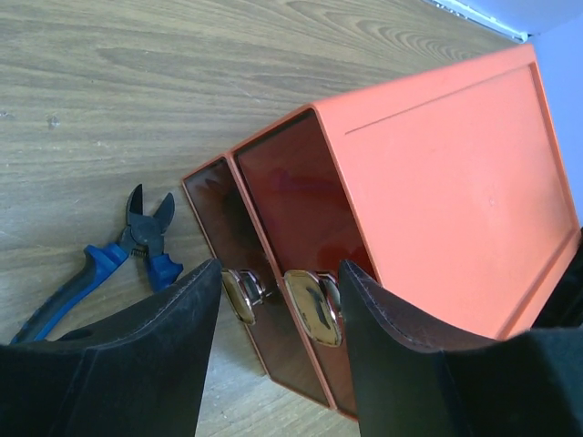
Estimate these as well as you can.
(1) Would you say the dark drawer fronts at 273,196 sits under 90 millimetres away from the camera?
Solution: no
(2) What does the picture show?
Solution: A robot's or hand-held gripper's dark fingers are near the handles of a small pink drawer unit, with blue-handled cutters lying on the wood-grain surface.
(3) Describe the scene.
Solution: A small salmon-pink box with dark drawer fronts and shiny metal handles sits on a wood-grain surface. A pair of blue-handled cutting pliers lies beside it. Two dark gripper fingers reach in from the bottom of the view, near the handles.
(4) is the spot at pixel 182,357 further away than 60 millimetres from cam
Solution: yes
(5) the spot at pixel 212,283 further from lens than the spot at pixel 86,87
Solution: no
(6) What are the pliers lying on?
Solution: A wood-grain surface
